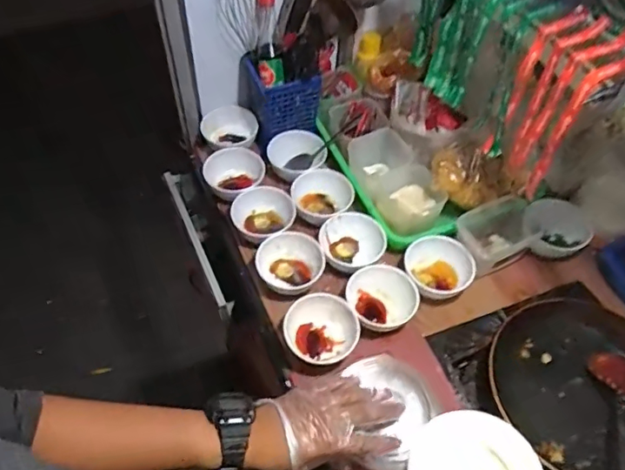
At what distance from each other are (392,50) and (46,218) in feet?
2.497

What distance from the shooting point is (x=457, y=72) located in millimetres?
674

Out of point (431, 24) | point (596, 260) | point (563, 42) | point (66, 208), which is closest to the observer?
point (563, 42)

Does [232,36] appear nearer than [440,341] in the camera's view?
No

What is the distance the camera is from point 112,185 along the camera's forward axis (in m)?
1.044

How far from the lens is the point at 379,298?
73.0 centimetres

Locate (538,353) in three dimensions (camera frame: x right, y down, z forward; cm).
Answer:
(29.7, 15.8, 69.1)

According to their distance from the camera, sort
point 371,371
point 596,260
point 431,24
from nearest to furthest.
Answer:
1. point 371,371
2. point 431,24
3. point 596,260

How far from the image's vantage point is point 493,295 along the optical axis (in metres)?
0.781

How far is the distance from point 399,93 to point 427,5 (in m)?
0.161

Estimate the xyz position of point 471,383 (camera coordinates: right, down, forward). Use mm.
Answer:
(210, 197, 689)

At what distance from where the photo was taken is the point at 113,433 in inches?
19.28

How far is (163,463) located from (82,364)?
2.508 feet

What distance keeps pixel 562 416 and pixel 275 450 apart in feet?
1.202

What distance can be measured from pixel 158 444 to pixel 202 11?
60.5 centimetres

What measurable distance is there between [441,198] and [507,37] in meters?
0.244

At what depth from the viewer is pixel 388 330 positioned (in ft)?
2.233

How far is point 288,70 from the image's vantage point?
808mm

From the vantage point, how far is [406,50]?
82.6 centimetres

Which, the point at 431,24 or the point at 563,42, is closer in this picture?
the point at 563,42

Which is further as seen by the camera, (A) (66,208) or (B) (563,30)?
(A) (66,208)

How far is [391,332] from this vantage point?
713mm

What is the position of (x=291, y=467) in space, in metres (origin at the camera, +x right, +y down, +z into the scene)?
(-0.022, 0.248, 0.539)
